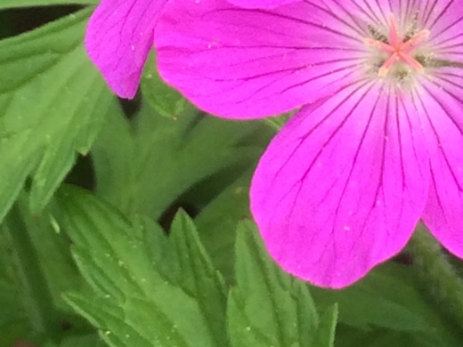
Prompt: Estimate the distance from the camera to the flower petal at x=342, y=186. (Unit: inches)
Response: 4.6

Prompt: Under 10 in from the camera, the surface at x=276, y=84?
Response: yes

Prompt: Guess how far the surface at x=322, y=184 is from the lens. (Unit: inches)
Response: 4.6

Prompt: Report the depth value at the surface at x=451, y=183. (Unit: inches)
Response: 4.7

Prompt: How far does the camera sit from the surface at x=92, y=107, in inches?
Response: 5.9

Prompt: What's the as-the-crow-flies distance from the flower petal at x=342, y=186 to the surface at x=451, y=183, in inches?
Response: 0.4

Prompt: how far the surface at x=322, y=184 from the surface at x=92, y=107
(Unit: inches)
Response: 1.6

